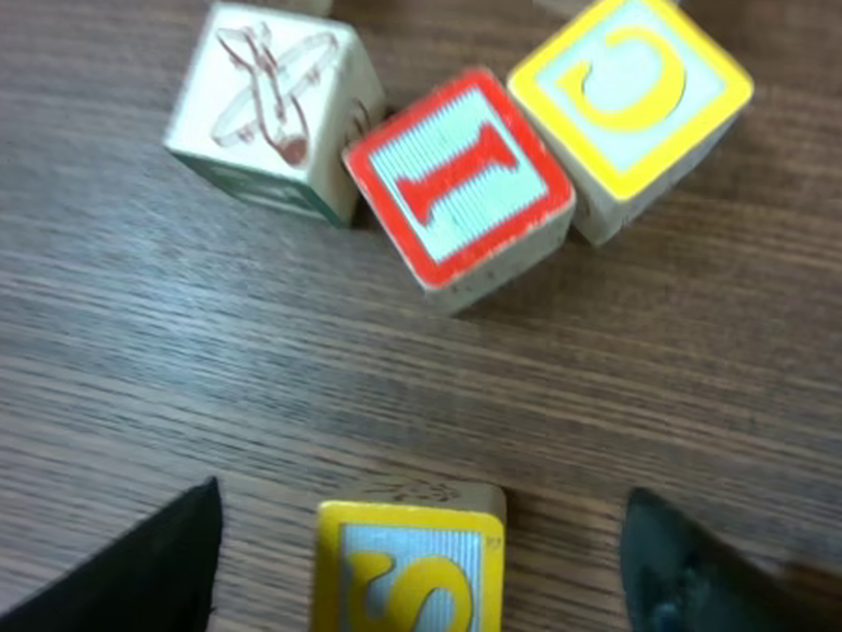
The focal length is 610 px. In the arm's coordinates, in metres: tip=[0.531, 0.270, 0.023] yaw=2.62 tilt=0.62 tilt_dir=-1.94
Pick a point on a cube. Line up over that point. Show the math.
Cube: at (632, 90)
Spot straight below the gripper: (419, 516)
Offset right in the picture ≈ 0.036 m
Offset up in the picture ≈ 0.070 m
Picture right, in the arm's axes = (cos(yaw), sin(yaw)) = (cos(2.62), sin(2.62)) = (-0.867, 0.498)
Picture up, in the arm's axes = (-sin(yaw), cos(yaw)) = (-0.498, -0.867)
Move = offset right · picture right + offset up · picture up = 0.036 · (-0.867, 0.498) + 0.070 · (-0.498, -0.867) = (-0.066, -0.043) m
New position = tip + move = (0.531, 0.270) + (-0.066, -0.043) = (0.465, 0.227) m
Length of the move = √((-0.066)² + (-0.043)²) = 0.079 m
Lined up already (within 0.02 m)? 0.079 ≥ 0.02, so no
